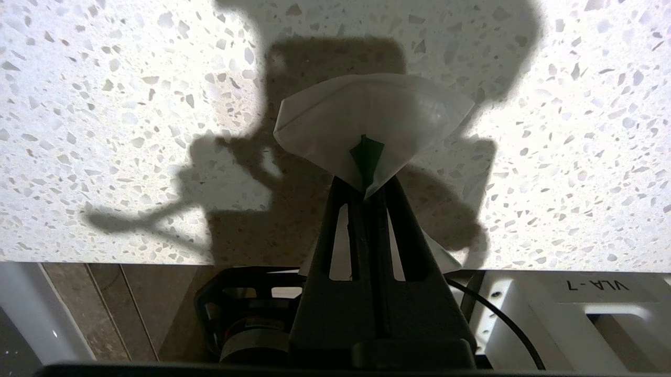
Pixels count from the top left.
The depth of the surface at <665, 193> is 5.5 inches.
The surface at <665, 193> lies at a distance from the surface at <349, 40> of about 5.7 inches.
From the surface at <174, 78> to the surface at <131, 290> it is 25.1 inches.
